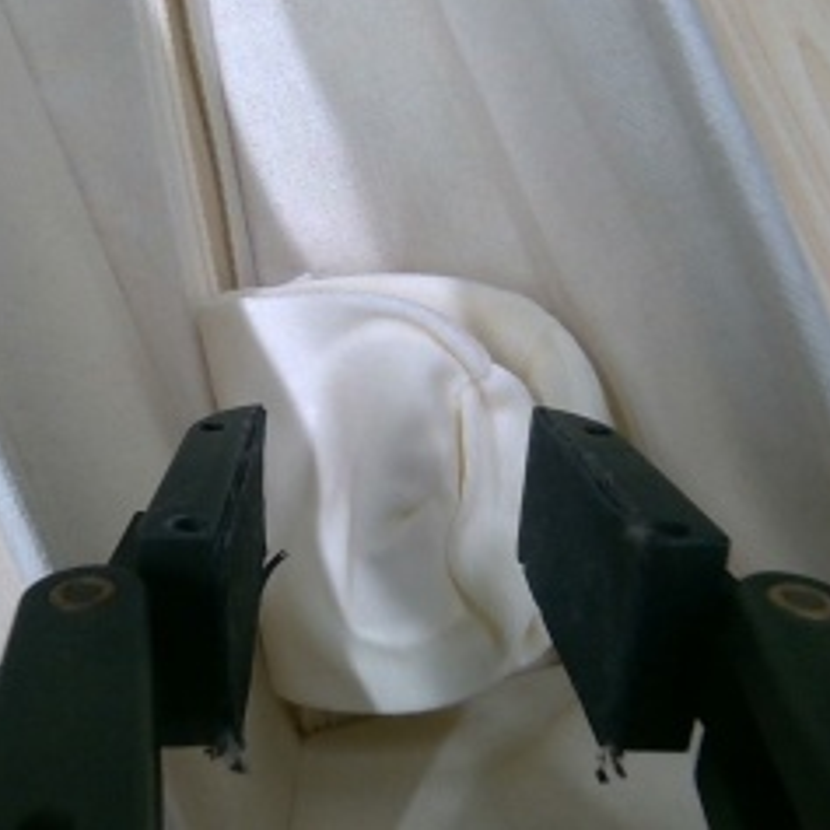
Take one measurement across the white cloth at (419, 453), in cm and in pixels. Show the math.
True span: about 8.1 cm
Endpoints: (385, 278), (467, 694)
Span in the image = sqrt((467 - 385)^2 + (694 - 278)^2) = 424 px
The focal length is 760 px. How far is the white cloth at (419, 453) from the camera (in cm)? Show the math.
Depth = focal length * true span / span in the image = 760 * 8.1 / 424 = 14.5 cm
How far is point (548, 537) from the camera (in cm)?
9.2
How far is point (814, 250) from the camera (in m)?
0.190
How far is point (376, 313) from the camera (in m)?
0.148
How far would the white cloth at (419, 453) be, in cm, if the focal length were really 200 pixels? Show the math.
Depth = focal length * true span / span in the image = 200 * 8.1 / 424 = 3.8 cm
